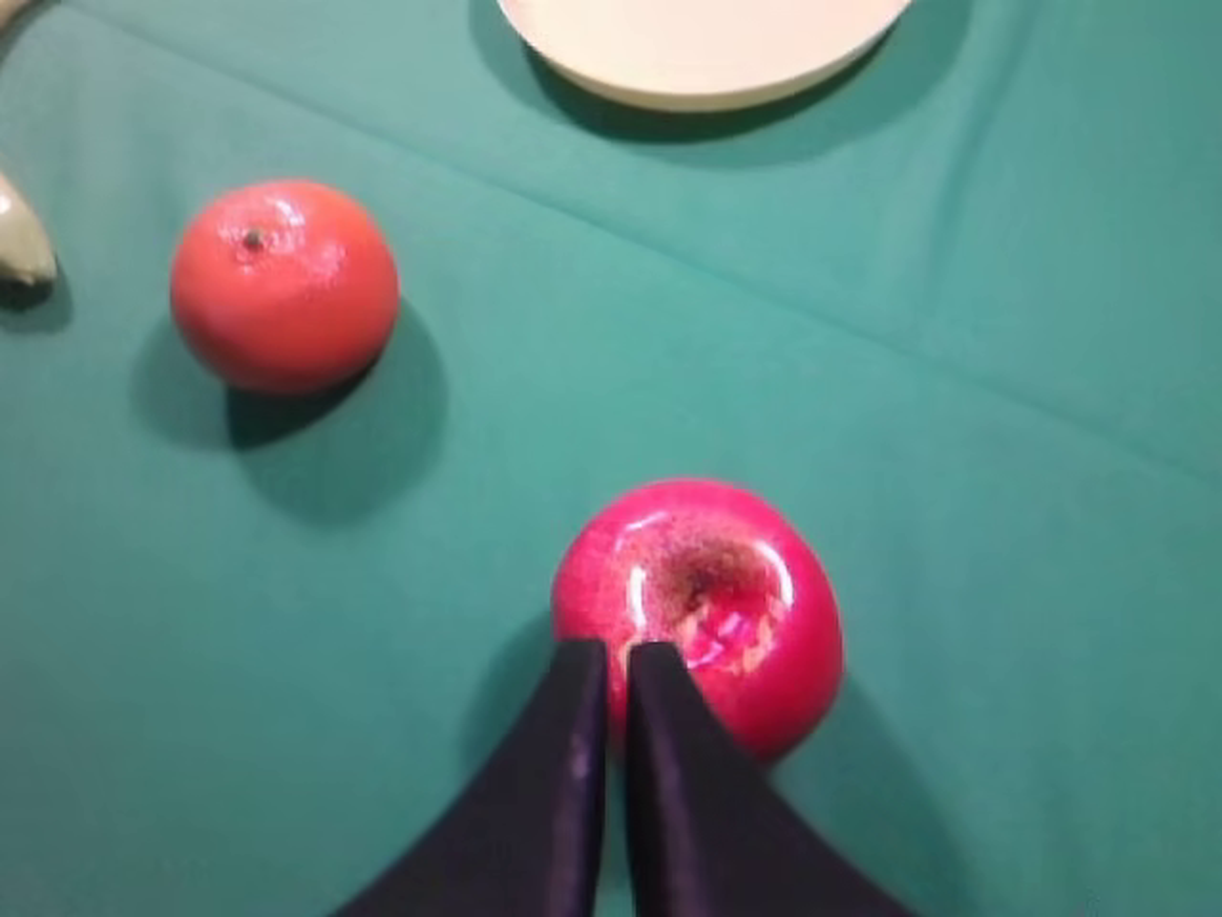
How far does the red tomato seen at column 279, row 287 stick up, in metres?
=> It's 0.060 m tall.
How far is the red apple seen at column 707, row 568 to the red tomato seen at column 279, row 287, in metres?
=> Somewhere around 0.165 m.
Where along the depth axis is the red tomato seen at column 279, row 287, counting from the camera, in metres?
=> About 0.299 m from the camera.
